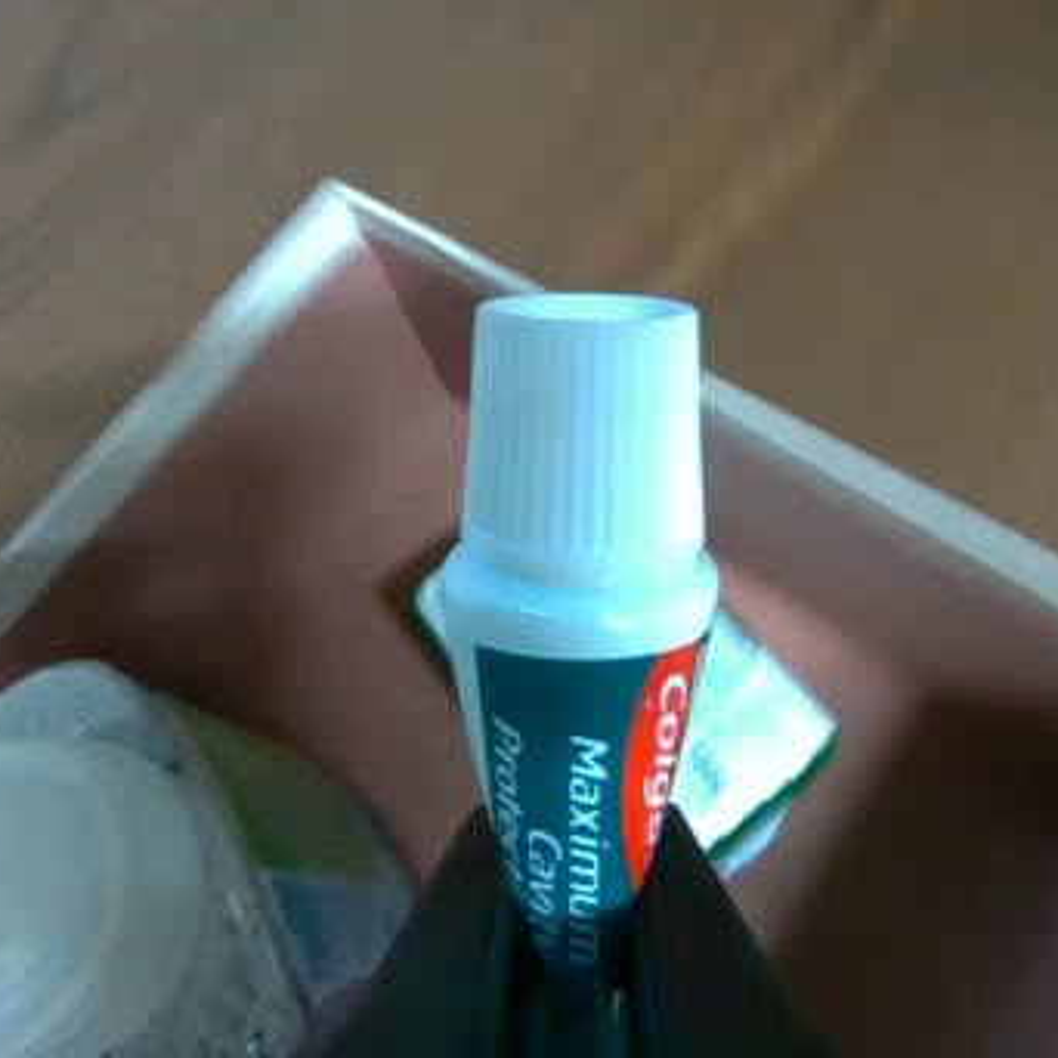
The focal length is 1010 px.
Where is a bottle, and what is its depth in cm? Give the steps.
Location: (576, 573)
Edge pixels: (450, 640), (703, 640)
Apparent size = 703 - 450 = 253 px
Physical size ≈ 1.8 cm
Distance = focal length * physical size / apparent size = 1010 * 1.8 / 253 = 7.2 cm
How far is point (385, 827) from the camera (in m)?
0.241
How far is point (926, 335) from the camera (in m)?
0.273
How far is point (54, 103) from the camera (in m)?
0.366
